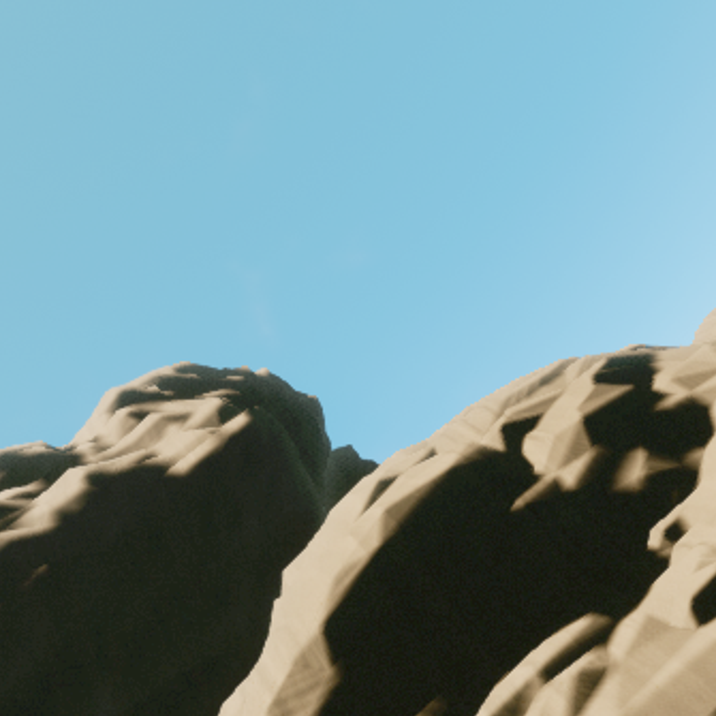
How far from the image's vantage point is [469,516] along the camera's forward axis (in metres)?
13.7

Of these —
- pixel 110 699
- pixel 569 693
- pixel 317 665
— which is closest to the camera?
pixel 569 693

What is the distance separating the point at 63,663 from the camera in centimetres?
2454

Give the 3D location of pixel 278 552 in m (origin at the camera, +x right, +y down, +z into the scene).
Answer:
(-3.40, 8.87, 31.19)

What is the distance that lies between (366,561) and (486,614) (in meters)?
2.40

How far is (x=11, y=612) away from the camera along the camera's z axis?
82.1 feet

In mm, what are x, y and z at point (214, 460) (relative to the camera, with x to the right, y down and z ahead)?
(-6326, 4787, 32010)

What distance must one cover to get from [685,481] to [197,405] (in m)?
28.6

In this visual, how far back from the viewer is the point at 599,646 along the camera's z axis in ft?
34.3

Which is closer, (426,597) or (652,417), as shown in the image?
(426,597)

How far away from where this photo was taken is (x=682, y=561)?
35.6 feet

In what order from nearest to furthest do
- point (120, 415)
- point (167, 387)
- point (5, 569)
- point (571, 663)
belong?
point (571, 663) < point (5, 569) < point (120, 415) < point (167, 387)

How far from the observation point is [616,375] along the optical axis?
1573 centimetres

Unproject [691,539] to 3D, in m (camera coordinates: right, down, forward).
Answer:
(5.85, 3.20, 11.23)

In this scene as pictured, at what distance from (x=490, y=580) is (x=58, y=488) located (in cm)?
2419

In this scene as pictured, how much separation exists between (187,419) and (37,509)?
327 inches

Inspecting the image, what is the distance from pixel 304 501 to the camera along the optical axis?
34791 millimetres

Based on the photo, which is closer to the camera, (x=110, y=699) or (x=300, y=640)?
(x=300, y=640)

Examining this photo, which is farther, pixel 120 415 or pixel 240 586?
pixel 120 415

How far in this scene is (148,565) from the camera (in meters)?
27.6

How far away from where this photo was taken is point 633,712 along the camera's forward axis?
9017mm

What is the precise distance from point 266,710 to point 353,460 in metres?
48.3

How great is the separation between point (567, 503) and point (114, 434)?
1155 inches
